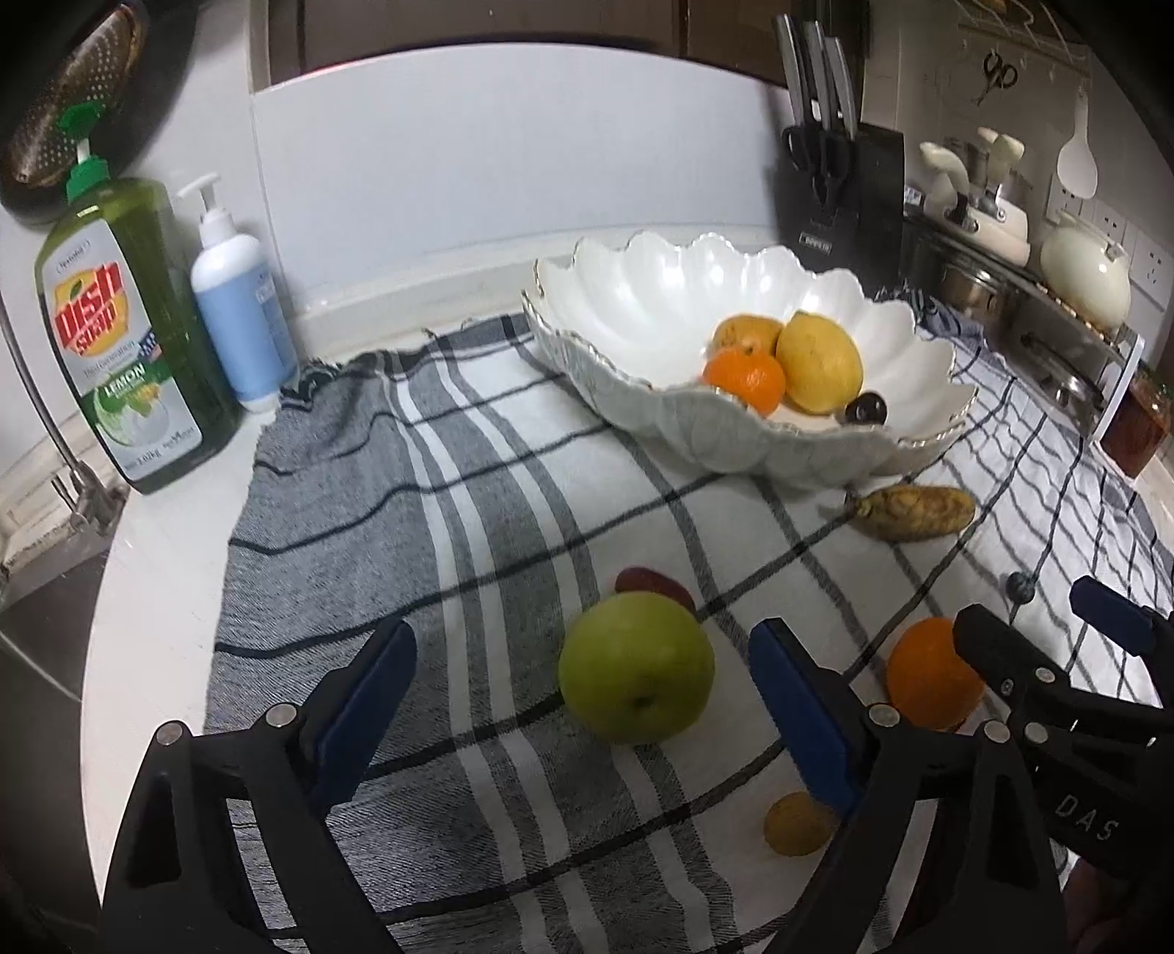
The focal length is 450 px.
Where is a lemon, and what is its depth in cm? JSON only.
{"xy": [817, 356], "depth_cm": 22.4}
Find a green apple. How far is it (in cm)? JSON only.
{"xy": [637, 657], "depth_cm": 11.7}
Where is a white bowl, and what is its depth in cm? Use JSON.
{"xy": [625, 323], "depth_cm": 31.5}
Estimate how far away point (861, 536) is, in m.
0.198
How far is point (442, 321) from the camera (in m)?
0.356
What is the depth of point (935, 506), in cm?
17.9
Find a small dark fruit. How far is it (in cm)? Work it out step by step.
Position in the image: (637, 577)
Endpoints: (617, 576), (691, 597)
Size in the image = sqrt((691 - 617)^2 + (597 - 576)^2) = 77 px
Physical size ≈ 3.0 cm
Depth = focal length * physical size / size in the image = 450 * 3.0 / 77 = 17.5 cm
